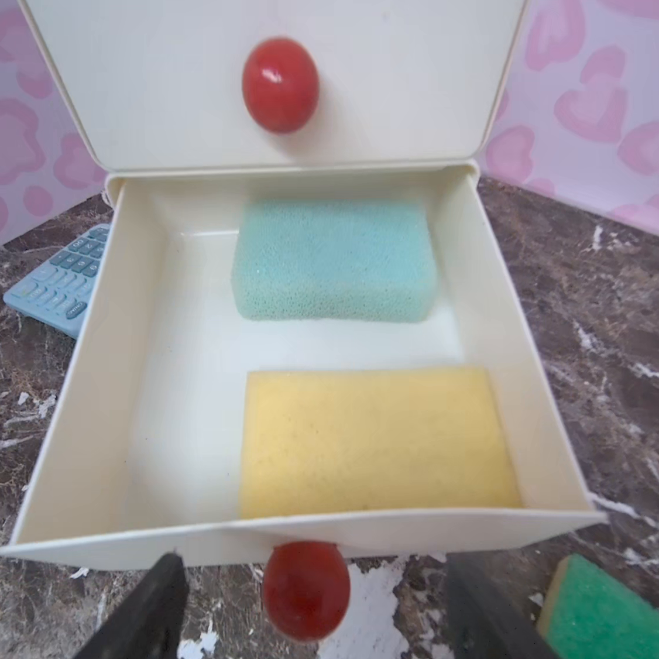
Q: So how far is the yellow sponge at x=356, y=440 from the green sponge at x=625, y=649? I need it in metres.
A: approx 0.156 m
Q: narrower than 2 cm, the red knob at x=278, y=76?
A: no
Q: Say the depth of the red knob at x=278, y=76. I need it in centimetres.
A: Depth: 15.5 cm.
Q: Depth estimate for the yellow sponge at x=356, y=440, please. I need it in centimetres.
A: Roughly 17.4 cm from the viewpoint.
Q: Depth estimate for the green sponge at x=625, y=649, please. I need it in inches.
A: Somewhere near 7.2 in.
